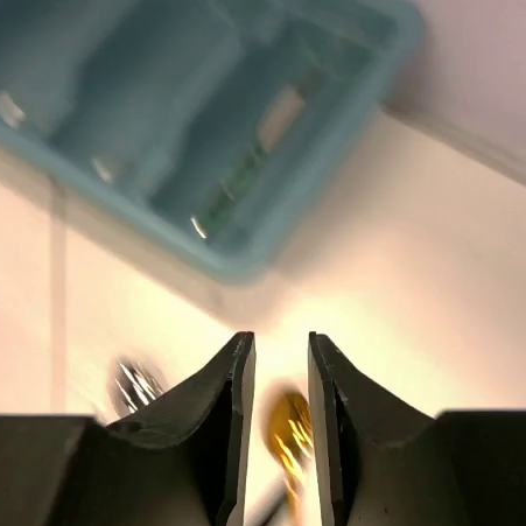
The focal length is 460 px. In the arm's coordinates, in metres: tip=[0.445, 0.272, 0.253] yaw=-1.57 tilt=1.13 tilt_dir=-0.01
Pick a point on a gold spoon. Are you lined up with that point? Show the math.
Gold spoon: at (289, 420)
Going straight down, the gripper lands at: (278, 382)
Gap right in the picture ≈ 0.009 m
Gap up in the picture ≈ -0.031 m
Picture right, in the arm's axes = (cos(yaw), sin(yaw)) = (cos(-1.57), sin(-1.57)) = (0.001, -1.000)
Picture up, in the arm's axes = (-sin(yaw), cos(yaw)) = (1.000, 0.001)
Move = gap right * picture right + gap up * picture up = 0.009 * (0.001, -1.000) + (-0.031) * (1.000, 0.001) = (-0.031, -0.009) m
Target = tip + move = (0.445, 0.272) + (-0.031, -0.009) = (0.414, 0.263) m
Distance to move = sqrt((-0.031)^2 + (-0.009)^2) = 0.032 m
Lined up (within 0.02 m)? 0.032 >= 0.02, so no
